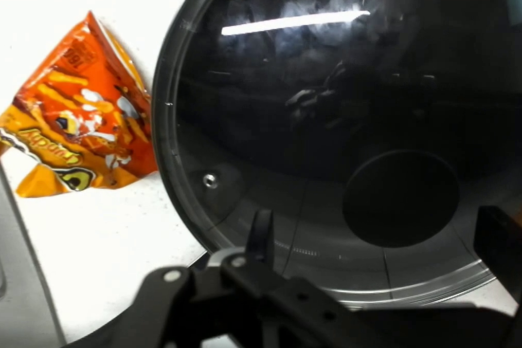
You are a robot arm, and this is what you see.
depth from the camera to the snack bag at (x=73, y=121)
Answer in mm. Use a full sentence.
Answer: From the viewpoint of this photo, the snack bag at (x=73, y=121) is 234 mm away.
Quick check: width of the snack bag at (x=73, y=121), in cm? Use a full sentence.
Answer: Width-wise, the snack bag at (x=73, y=121) comes in at 11.0 cm.
